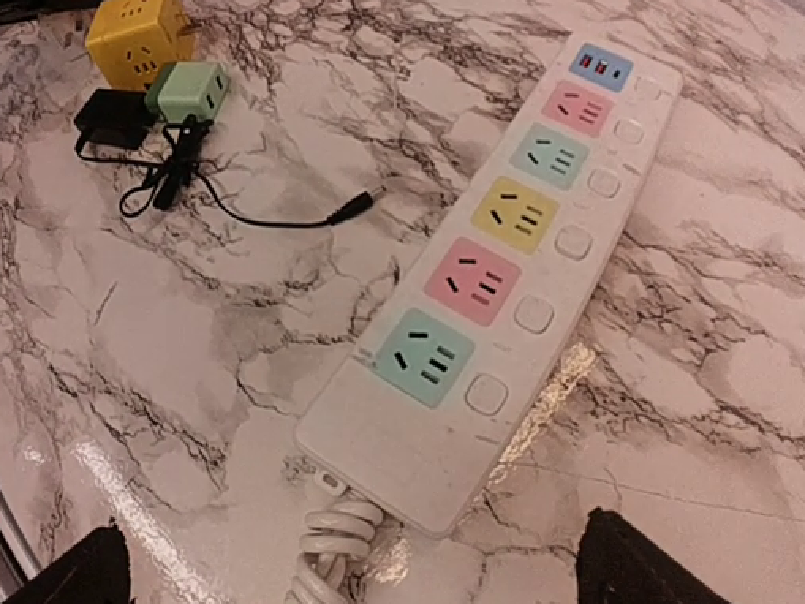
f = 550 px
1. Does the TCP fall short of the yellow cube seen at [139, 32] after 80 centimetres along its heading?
No.
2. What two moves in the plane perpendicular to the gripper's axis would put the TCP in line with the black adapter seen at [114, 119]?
Left 6.0 inches, then up 1.7 inches.
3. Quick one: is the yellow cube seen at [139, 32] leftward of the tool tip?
Yes.
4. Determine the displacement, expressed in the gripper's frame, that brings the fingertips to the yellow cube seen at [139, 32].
Left 5.4 inches, then up 3.9 inches, then forward 12.1 inches.
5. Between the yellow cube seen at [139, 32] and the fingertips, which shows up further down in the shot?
The fingertips.
